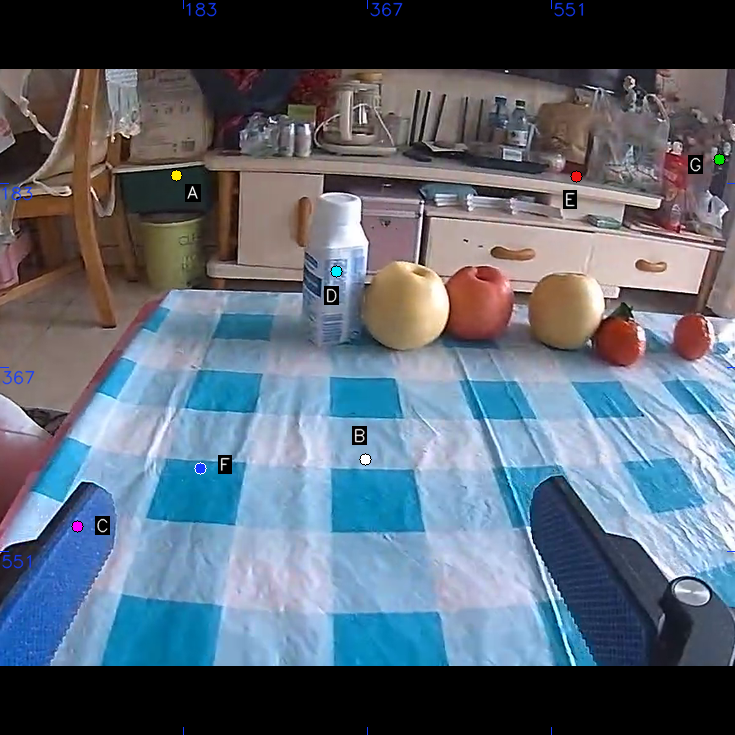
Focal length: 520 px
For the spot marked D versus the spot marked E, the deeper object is the spot marked E.
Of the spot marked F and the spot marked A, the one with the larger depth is the spot marked A.
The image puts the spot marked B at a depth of 0.35 m.
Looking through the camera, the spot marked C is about 0.09 m away.
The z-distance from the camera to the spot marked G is 1.54 m.
